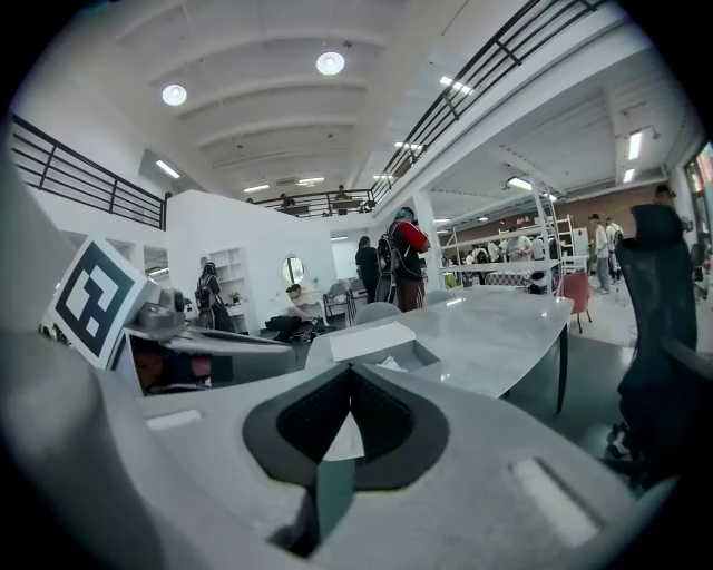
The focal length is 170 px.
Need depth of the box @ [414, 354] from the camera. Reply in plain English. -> The box @ [414, 354] has a depth from the camera of 45.4 centimetres.
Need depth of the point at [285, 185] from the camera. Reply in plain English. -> The point at [285, 185] has a depth from the camera of 596.3 centimetres.
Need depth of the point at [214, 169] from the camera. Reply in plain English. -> The point at [214, 169] has a depth from the camera of 417.0 centimetres.
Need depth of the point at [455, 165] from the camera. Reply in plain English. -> The point at [455, 165] has a depth from the camera of 200.4 centimetres.
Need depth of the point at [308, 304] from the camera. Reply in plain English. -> The point at [308, 304] has a depth from the camera of 315.5 centimetres.
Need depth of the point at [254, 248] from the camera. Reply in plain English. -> The point at [254, 248] has a depth from the camera of 308.3 centimetres.
